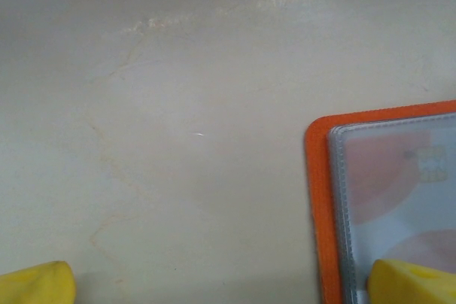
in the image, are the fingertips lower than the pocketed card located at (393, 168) Yes.
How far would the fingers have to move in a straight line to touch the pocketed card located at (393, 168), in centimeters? 6.9 centimeters away.
